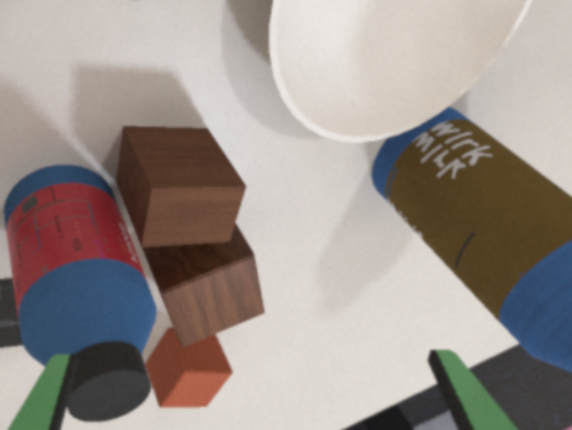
**Question:** Project the fingertip-to-bowl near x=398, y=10 vector onto the approach axis: how long is it? Report lengths in mm. Return JSON.
**Answer:** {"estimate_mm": 168}

**Question:** How far apart are the jaw tips and the bottle near x=81, y=286? Report lengths in mm. Return JSON.
**Answer:** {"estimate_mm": 79}

**Question:** How far ahead of your fingertips is the block near x=207, y=285, counting only the way the gripper faces? Report lengths in mm. Return JSON.
**Answer:** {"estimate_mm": 106}

**Question:** How much distance separates the camera from the block near x=177, y=186? Report lengths in mm. Return JSON.
**Answer:** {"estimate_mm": 222}

**Question:** How far is it from the fingertips to the bottle near x=535, y=258? Report lengths in mm. Return JSON.
**Answer:** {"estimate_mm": 160}

